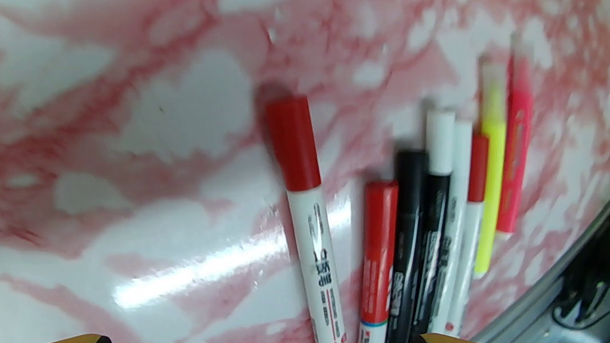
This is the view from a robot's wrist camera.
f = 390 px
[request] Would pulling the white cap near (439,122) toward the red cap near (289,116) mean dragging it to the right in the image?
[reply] No
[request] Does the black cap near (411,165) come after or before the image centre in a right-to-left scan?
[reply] Before
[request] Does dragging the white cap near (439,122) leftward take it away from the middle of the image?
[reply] No
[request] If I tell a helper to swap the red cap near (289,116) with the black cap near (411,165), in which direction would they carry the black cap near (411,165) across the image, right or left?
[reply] Left
